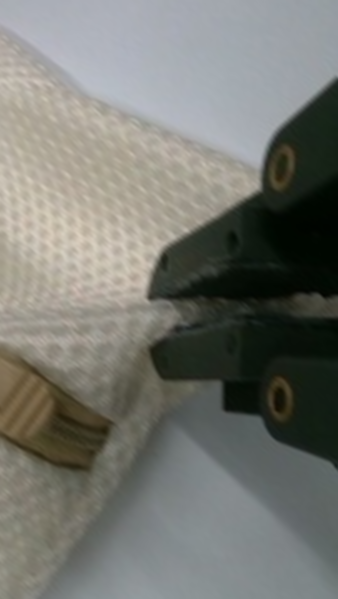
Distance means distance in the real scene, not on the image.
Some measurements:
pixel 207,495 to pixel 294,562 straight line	0.9 in
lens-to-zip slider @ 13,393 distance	3.4 in
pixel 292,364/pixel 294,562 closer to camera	pixel 292,364
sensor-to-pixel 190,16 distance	5.9 in
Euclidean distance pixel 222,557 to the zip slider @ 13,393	2.3 in
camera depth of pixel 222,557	4.3 in
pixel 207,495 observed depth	4.5 in
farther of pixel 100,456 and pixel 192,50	pixel 192,50
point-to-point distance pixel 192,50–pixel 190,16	0.4 in
